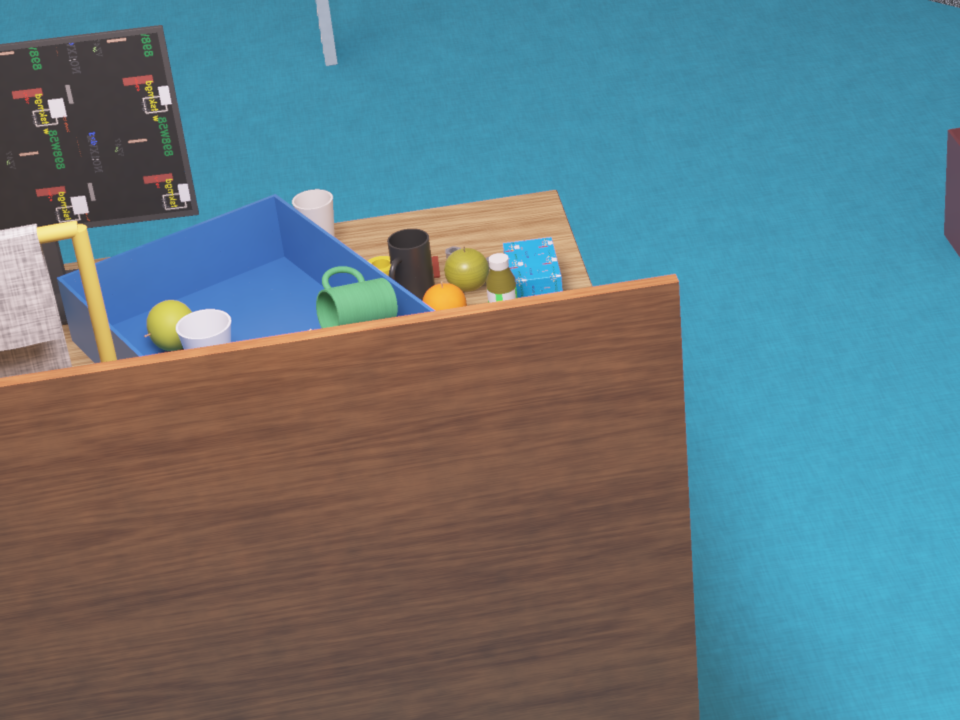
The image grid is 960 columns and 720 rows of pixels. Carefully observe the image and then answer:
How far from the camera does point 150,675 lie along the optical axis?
2.700 metres

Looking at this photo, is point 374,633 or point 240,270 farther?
point 240,270

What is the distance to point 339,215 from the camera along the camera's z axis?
4828 mm

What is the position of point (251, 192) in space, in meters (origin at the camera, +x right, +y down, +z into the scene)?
(-0.567, -0.416, 4.971)

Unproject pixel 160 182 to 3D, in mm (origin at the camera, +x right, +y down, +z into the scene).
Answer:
(-520, -289, 3261)

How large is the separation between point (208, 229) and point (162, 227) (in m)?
1.592

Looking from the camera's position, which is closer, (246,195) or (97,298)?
(97,298)

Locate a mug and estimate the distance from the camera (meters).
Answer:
(411,260), 3.204 meters

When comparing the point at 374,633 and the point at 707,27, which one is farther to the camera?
the point at 707,27

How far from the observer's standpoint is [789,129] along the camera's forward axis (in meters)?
4.981

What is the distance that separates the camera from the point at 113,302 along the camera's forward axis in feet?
10.703

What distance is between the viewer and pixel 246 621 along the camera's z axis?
8.770ft

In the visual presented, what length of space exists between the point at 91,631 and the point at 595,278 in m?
2.052

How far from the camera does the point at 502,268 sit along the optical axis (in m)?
3.091

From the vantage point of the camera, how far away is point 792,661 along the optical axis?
3.368 meters

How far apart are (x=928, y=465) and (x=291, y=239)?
1301 millimetres

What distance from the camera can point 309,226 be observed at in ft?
10.735

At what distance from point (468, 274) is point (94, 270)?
71.0 centimetres
